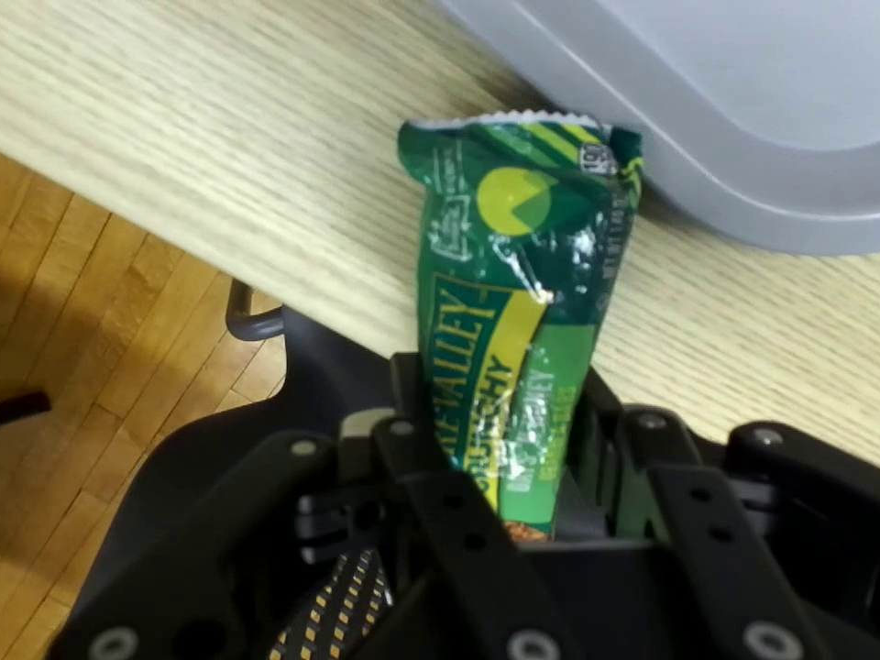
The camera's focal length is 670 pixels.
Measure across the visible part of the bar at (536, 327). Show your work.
Physical span ≈ 8.9 cm
Opposite edges: (515, 112), (555, 509)
Span in pixels = √((555 − 515)² + (509 − 112)²) = 399 px
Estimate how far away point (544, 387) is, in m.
0.14
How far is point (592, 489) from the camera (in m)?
0.14
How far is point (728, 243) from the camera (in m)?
0.17
